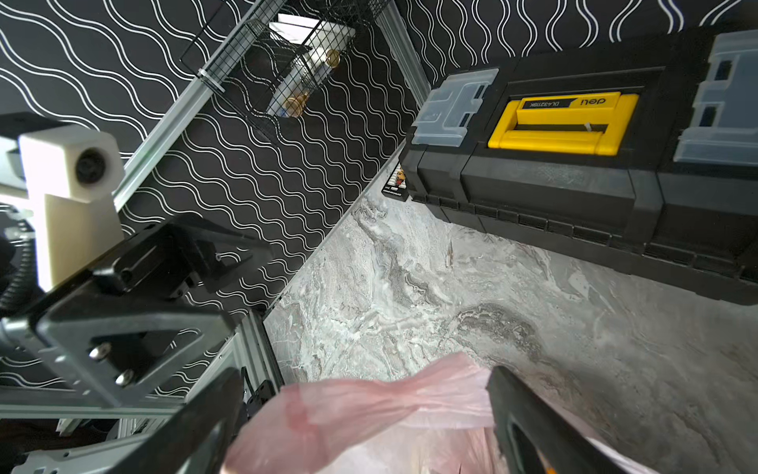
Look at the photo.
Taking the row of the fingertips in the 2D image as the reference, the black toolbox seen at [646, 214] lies above it.
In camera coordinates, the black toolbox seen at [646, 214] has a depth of 233 mm.
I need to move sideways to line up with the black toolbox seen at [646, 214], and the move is 244 mm right.
